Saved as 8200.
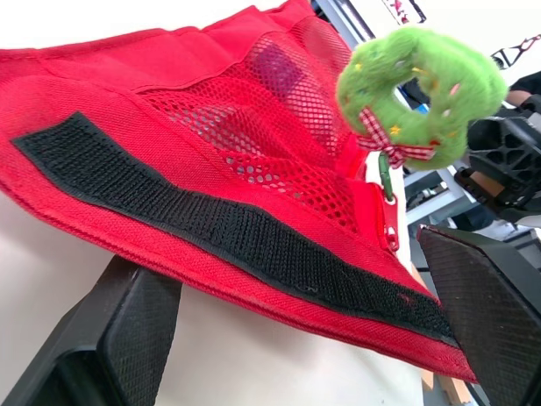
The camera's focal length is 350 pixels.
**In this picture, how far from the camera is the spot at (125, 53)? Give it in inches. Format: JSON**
{"result_in": 5.3}

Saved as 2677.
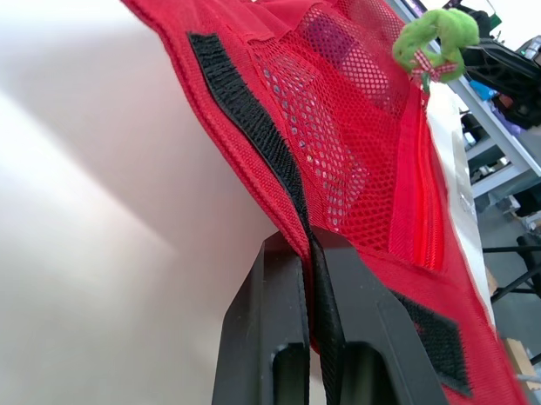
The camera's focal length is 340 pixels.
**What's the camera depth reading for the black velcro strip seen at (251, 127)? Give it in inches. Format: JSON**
{"result_in": 3.4}

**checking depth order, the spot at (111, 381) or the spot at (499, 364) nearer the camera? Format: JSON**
{"result": "spot at (111, 381)"}

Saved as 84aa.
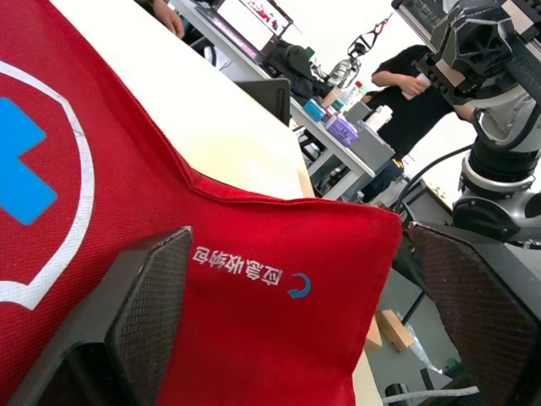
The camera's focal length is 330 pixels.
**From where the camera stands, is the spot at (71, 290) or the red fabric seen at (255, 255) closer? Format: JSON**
{"result": "spot at (71, 290)"}

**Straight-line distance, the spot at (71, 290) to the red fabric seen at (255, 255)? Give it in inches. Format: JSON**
{"result_in": 2.1}

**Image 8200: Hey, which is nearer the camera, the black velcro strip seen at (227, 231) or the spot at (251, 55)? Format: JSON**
{"result": "black velcro strip seen at (227, 231)"}

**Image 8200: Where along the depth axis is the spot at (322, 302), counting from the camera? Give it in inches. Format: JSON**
{"result_in": 3.6}

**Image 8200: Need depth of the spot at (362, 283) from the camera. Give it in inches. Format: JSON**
{"result_in": 4.2}

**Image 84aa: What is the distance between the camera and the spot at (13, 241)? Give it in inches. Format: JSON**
{"result_in": 2.9}

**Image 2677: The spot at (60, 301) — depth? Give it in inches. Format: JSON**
{"result_in": 3.3}

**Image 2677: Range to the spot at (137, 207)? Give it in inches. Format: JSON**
{"result_in": 4.2}

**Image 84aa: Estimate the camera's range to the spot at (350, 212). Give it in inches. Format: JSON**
{"result_in": 4.7}

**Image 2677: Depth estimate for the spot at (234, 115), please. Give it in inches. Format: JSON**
{"result_in": 3.3}

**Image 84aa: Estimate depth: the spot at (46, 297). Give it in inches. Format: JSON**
{"result_in": 2.8}

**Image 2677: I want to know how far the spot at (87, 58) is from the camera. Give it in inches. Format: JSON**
{"result_in": 4.8}

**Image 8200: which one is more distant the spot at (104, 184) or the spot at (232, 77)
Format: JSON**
{"result": "spot at (232, 77)"}

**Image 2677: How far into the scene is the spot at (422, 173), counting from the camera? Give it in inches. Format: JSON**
{"result_in": 7.5}

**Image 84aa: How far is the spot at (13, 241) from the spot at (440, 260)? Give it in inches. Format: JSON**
{"result_in": 4.0}

